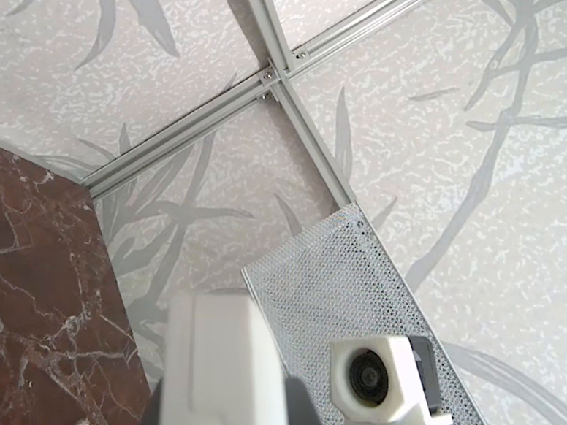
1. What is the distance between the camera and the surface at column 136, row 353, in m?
0.717
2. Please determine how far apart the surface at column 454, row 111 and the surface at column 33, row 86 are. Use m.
0.610
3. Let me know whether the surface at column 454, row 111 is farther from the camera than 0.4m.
yep
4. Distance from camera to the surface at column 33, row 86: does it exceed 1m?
nope
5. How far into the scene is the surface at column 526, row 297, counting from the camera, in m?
0.711
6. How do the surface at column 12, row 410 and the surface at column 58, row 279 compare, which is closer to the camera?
surface at column 12, row 410
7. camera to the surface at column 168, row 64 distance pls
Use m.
0.687
